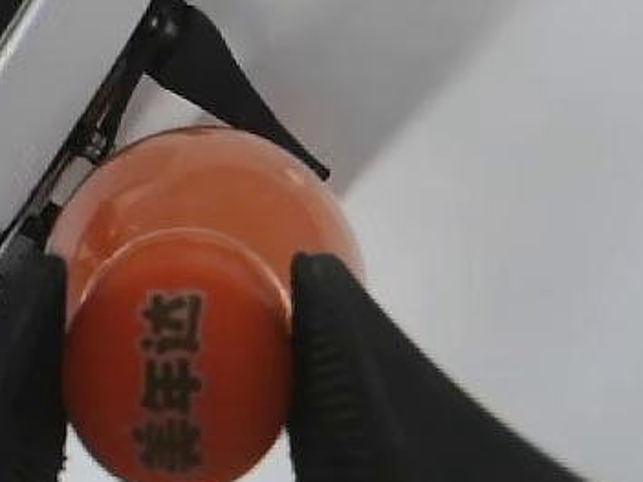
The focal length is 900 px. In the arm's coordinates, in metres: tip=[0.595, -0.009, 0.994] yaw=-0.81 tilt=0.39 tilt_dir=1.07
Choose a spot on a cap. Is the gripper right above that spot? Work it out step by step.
Cap: pixel (173, 374)
Where the gripper would land: (182, 327)
Offset right in the image ≈ 0.000 m
Offset up in the image ≈ -0.003 m
Image right, in the arm's axes = (cos(yaw), sin(yaw)) = (cos(-0.81), sin(-0.81)) = (0.689, -0.724)
Image up, in the arm's axes = (-sin(yaw), cos(yaw)) = (0.724, 0.689)
Move = offset right × image right + offset up × image up = 0.000 × (0.689, -0.724) + (-0.003) × (0.724, 0.689) = (-0.002, -0.002) m
New position = tip + move = (0.595, -0.009) + (-0.002, -0.002) = (0.593, -0.011) m
Length of the move = √((-0.002)² + (-0.002)²) = 0.003 m
Lined up (within 0.02 m)? 0.003 < 0.02, so yes
